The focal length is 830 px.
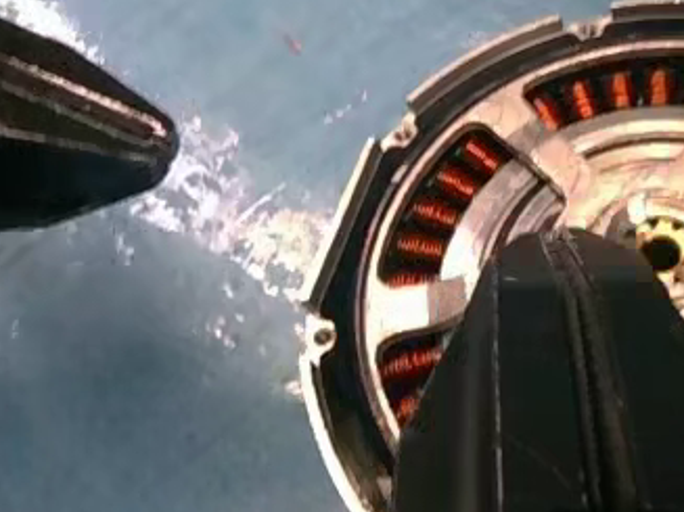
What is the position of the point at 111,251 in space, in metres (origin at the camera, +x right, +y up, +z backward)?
(-0.047, 0.001, -0.179)

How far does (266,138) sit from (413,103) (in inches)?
2.45

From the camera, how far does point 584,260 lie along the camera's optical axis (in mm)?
84

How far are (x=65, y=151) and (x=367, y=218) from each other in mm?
42

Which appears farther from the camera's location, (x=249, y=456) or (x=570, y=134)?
(x=249, y=456)

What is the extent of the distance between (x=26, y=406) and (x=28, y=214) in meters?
0.057

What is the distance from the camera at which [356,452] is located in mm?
109

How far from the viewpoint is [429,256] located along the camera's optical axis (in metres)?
0.122

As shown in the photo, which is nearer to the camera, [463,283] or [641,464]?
[641,464]

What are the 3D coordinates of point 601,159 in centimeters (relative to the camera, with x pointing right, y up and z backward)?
(3.9, 1.4, -11.9)

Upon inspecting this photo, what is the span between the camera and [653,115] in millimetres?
118

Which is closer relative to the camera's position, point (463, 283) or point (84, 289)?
point (463, 283)

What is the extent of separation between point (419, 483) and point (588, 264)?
0.030 meters

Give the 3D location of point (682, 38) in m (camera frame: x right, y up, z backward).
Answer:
(0.052, 0.033, -0.119)

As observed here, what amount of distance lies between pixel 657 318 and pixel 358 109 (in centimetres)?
11.8

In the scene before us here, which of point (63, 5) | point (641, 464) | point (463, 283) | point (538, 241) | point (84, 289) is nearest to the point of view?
point (641, 464)

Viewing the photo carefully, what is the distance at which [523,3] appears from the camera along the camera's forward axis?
18.7cm

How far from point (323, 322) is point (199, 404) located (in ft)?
0.148

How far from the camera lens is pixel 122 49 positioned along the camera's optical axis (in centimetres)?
21.3

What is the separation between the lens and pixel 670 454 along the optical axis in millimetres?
61

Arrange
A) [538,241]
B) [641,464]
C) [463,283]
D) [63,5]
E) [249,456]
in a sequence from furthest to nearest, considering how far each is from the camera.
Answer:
1. [63,5]
2. [249,456]
3. [463,283]
4. [538,241]
5. [641,464]

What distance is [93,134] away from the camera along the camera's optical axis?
4.52 inches

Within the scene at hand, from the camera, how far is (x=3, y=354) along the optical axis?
173 millimetres
